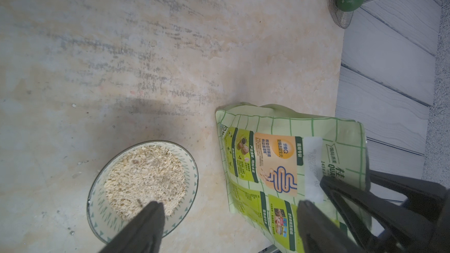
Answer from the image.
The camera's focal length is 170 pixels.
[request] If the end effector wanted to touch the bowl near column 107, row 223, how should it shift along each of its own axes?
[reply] 12.7 cm left, 9.9 cm down, 5.0 cm forward
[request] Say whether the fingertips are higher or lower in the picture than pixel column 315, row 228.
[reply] Higher
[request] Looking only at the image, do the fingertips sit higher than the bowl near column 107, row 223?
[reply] Yep
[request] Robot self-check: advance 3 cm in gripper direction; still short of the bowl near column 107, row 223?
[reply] Yep
